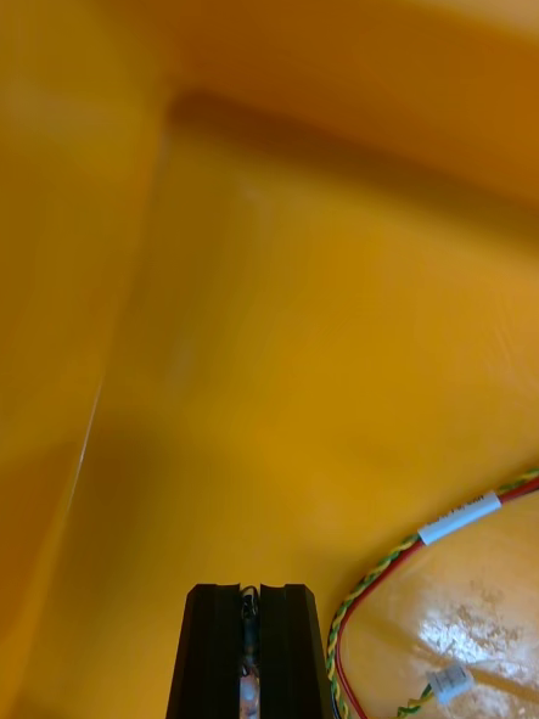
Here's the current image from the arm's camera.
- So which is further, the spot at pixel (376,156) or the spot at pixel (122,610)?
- the spot at pixel (122,610)
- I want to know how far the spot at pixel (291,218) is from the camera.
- 5.0 in
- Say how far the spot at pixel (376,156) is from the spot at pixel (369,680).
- 6.2 in
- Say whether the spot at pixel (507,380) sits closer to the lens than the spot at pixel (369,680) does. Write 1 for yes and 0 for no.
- 1
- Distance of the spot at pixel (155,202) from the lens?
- 5.2 in
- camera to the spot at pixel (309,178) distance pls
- 4.8 in
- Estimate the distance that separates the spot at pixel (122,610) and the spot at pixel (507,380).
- 5.7 in
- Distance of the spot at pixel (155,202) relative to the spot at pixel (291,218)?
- 1.5 in
